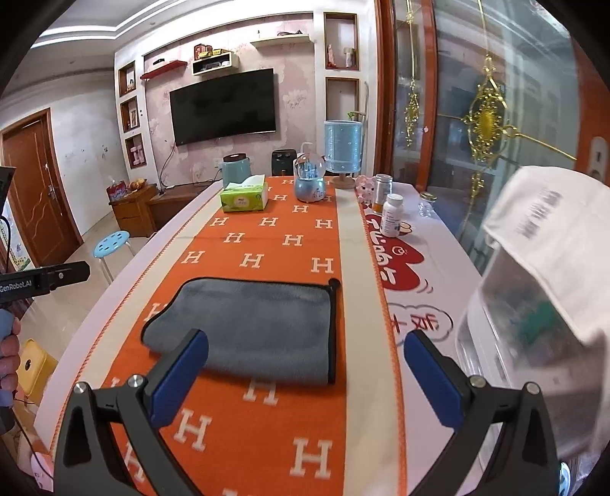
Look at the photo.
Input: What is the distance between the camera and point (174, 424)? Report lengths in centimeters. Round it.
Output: Roughly 21 cm
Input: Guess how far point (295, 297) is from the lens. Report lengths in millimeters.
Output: Roughly 386 mm
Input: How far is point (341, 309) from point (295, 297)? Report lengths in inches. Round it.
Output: Roughly 3 in
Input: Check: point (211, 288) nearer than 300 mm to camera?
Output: No
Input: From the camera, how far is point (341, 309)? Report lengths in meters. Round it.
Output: Roughly 0.38 m
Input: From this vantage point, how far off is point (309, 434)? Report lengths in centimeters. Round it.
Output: Roughly 22 cm
